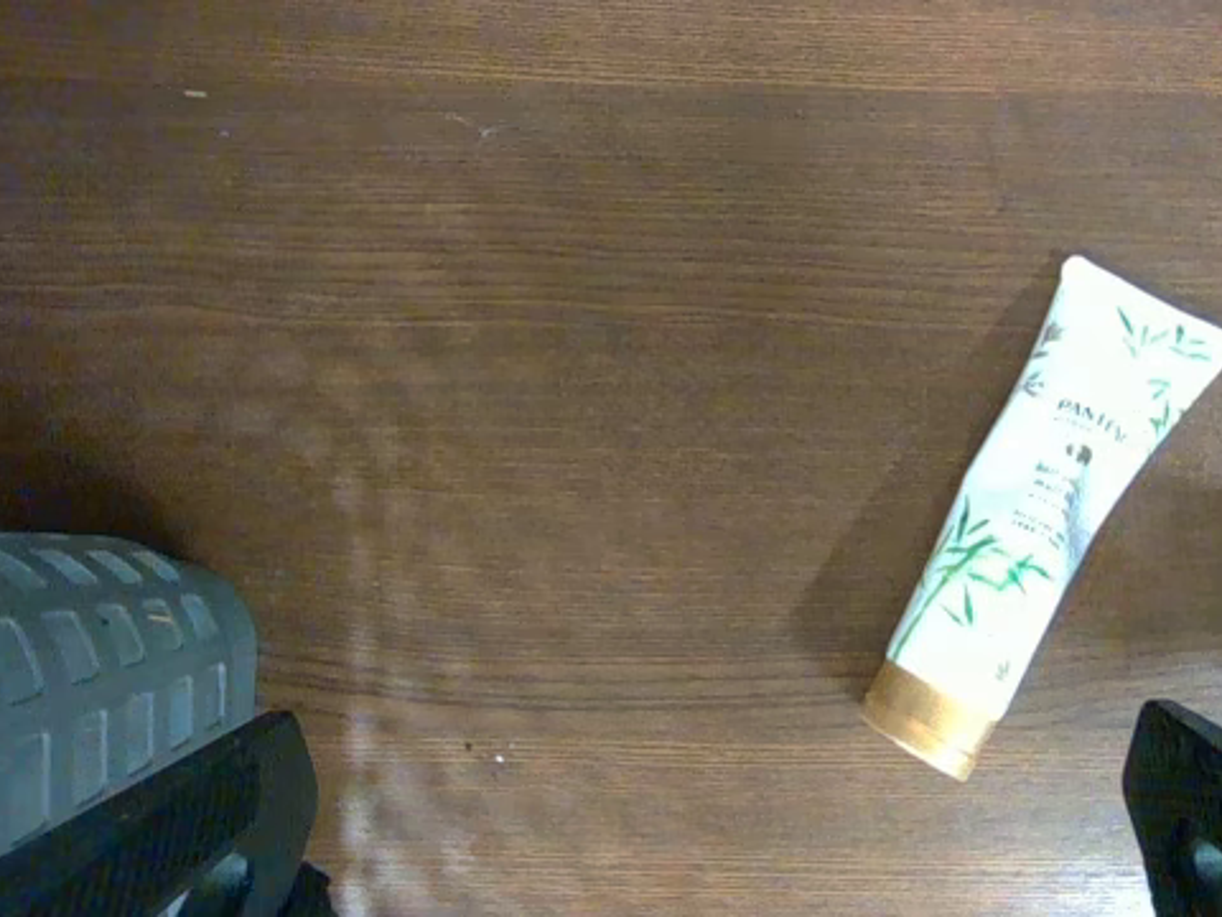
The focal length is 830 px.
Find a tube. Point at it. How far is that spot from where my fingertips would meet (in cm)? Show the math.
Where the fingertips would meet: at (717, 753), depth ≈ 9.5 cm
Tube: at (1126, 357), depth ≈ 33.4 cm
Forward = object depth - fingertip depth = 33.4 - 9.5 = 23.9 cm
Right of the fingertips ≈ 16.4 cm
Down from the fingertips ≈ -7.6 cm
Straight-line distance = sqrt(forward^2 + right^2 + down^2) = sqrt(23.9^2 + 16.4^2 + (-7.6)^2) = 30.0 cm
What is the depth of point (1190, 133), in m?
0.36
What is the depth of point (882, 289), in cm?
35.8
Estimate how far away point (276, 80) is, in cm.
35.9
